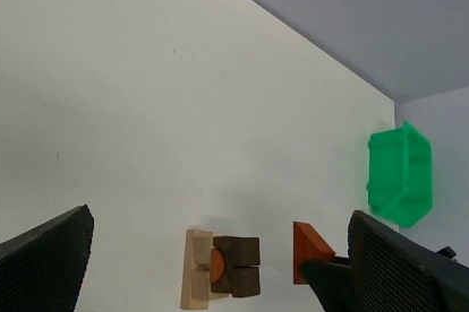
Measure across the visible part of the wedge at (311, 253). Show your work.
True size ≈ 3.9 cm
Edge pixels: (292, 253), (334, 253)
Size in pixels = 334 - 292 = 42 px
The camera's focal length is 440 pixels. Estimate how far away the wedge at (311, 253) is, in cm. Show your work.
Depth = focal length · true size / size in pixels = 440 · 3.9 / 42 = 40.9 cm
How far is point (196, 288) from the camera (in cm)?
49.4
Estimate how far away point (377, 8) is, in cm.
69.1
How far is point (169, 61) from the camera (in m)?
0.540
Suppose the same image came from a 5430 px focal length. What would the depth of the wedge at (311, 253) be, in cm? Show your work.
Depth = focal length · true size / size in pixels = 5430 · 3.9 / 42 = 504.2 cm
